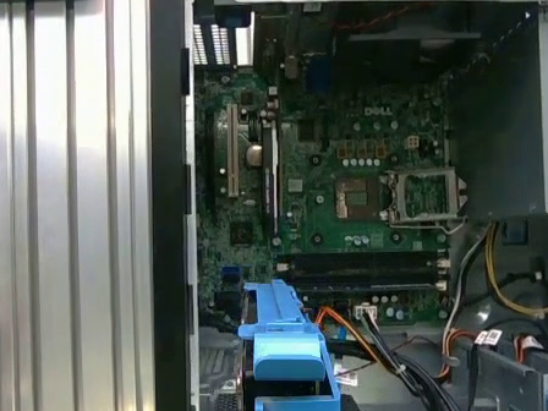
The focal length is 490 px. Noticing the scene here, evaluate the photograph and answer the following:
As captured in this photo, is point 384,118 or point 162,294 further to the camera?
point 384,118

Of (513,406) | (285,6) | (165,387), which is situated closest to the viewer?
(165,387)

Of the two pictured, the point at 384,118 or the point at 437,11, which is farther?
the point at 384,118

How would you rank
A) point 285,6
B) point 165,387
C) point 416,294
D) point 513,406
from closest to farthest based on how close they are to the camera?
point 165,387
point 285,6
point 513,406
point 416,294

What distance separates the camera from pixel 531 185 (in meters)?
0.34

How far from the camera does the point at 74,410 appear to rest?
45.2cm

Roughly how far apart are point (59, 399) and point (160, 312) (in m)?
0.24

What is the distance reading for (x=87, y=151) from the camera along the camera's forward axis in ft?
1.55

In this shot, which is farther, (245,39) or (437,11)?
(245,39)

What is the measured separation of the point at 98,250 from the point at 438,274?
1.065 ft

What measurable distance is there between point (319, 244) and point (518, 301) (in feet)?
0.66

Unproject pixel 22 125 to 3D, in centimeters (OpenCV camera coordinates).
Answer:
(-25.0, -8.0, 47.2)

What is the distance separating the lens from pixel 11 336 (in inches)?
17.91

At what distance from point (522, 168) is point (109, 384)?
40.6 centimetres

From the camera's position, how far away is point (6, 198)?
46.6cm

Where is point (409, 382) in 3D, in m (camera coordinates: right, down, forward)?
(0.111, 0.145, 0.396)

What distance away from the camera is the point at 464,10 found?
0.33 metres

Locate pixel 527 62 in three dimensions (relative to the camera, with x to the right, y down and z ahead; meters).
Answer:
(0.176, -0.099, 0.350)

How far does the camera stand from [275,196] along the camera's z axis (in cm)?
39.0

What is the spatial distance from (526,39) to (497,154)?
8.7 centimetres

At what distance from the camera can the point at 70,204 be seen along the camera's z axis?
46.9 centimetres

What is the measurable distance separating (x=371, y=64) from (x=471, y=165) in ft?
0.45

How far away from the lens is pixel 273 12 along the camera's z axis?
33.4 cm
